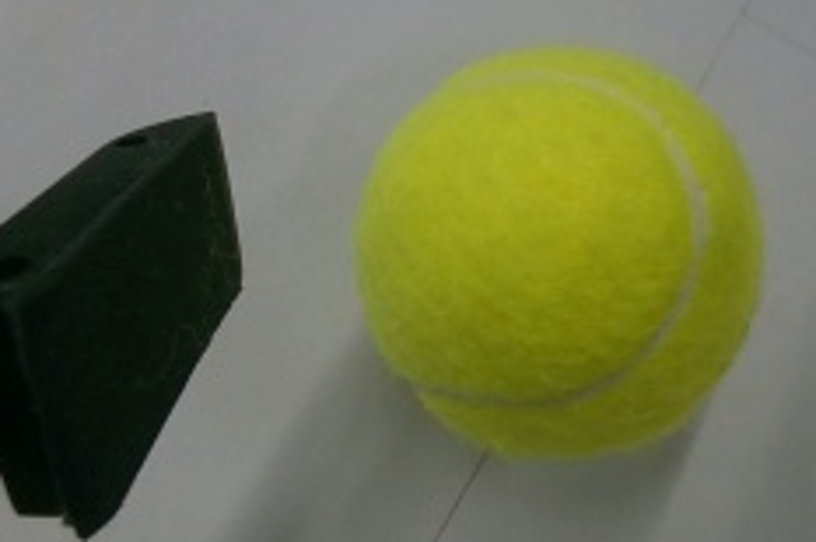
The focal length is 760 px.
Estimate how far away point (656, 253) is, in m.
0.098
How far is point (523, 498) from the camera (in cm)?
14.4
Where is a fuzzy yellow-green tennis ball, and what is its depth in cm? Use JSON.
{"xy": [562, 215], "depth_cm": 9.7}
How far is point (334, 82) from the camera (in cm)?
17.1
